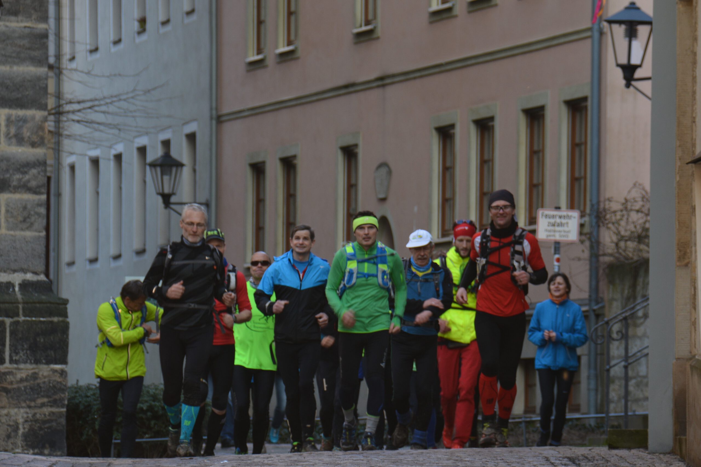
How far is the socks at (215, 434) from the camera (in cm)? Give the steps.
Edge pixels: (217, 413), (208, 455)
True size ≈ 32.0 cm
Size in pixels = √((217 - 208)² + (455 - 413)²) = 43 px
Focal length ≈ 4190 px
Distance = focal length · true size / size in pixels = 4190 · 32.0 / 43 = 3118.1 cm
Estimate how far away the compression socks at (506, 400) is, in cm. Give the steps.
Edge pixels: (514, 385), (507, 420)
True size ≈ 24.0 cm
Size in pixels = √((514 - 507)² + (420 - 385)²) = 36 px
Distance = focal length · true size / size in pixels = 4190 · 24.0 / 36 = 2793.3 cm
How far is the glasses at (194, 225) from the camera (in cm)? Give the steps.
Edge pixels: (183, 223), (206, 225)
True size ≈ 15.4 cm
Size in pixels = √((206 - 183)² + (225 - 223)²) = 23 px
Distance = focal length · true size / size in pixels = 4190 · 15.4 / 23 = 2805.5 cm
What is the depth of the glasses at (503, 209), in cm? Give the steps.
Edge pixels: (489, 209), (514, 207)
True size ≈ 16.4 cm
Size in pixels = √((514 - 489)² + (209 - 207)²) = 25 px
Distance = focal length · true size / size in pixels = 4190 · 16.4 / 25 = 2748.6 cm
